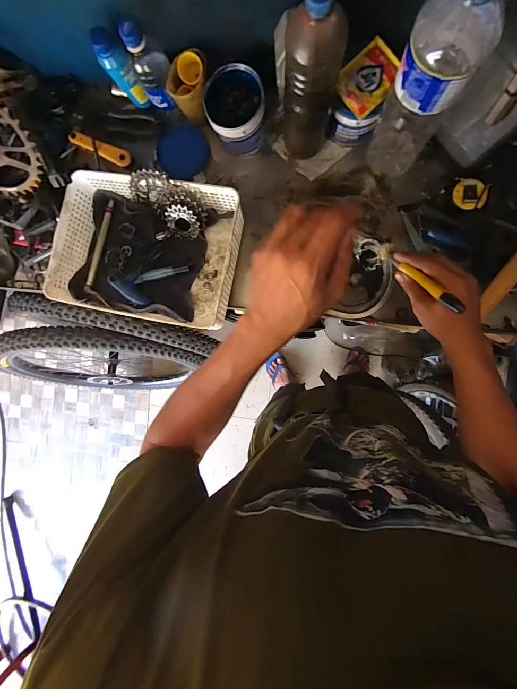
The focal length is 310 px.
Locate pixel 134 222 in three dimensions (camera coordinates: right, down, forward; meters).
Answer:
(-0.252, -0.248, 0.625)

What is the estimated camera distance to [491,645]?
0.588 ft

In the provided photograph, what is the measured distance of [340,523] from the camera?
0.241 meters

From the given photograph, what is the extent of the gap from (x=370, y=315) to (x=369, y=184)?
246 millimetres

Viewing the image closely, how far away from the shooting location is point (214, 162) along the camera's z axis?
2.010 feet

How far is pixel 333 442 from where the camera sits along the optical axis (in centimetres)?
37.0

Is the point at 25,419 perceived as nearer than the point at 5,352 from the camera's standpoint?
No

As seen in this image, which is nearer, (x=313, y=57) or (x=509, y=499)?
(x=509, y=499)

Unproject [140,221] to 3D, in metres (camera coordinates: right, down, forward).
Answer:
(-0.239, -0.250, 0.621)

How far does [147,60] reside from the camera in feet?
1.650

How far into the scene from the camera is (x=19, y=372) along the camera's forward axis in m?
1.110

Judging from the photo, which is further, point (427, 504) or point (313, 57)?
point (313, 57)

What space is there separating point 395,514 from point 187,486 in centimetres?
20.9

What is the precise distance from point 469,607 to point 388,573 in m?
0.048

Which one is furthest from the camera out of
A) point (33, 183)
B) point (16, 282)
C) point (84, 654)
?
point (16, 282)

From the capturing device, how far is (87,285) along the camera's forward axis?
614 mm

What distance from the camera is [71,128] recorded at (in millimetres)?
625

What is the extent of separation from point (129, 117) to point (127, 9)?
164 millimetres

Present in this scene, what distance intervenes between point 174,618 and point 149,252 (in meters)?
0.550

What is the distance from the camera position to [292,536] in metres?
0.232

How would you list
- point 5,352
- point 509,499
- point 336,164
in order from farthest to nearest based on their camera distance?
point 5,352
point 336,164
point 509,499

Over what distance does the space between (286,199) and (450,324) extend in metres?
0.372

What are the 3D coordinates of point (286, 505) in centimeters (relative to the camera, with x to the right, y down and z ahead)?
(2.3, 13.2, 25.2)
